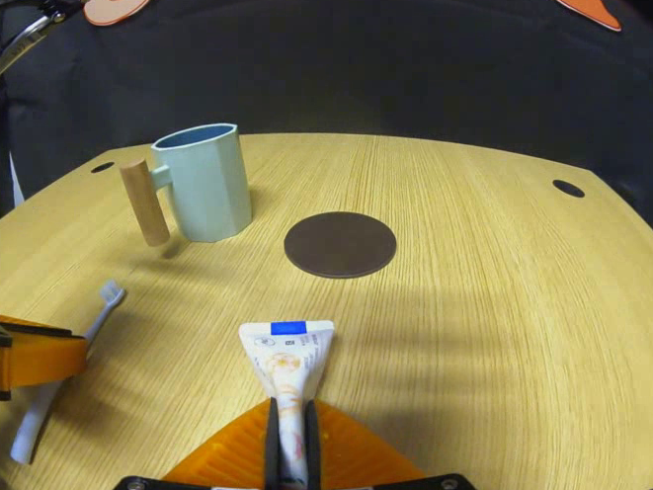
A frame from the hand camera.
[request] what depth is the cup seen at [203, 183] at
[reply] 231 millimeters
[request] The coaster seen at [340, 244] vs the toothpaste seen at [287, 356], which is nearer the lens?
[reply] the toothpaste
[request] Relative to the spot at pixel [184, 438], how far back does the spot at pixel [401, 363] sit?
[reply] 41 millimeters
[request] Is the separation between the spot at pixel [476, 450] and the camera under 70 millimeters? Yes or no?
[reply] no
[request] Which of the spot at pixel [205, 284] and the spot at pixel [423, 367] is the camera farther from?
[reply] the spot at pixel [205, 284]
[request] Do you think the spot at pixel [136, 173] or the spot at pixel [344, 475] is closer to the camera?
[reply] the spot at pixel [344, 475]
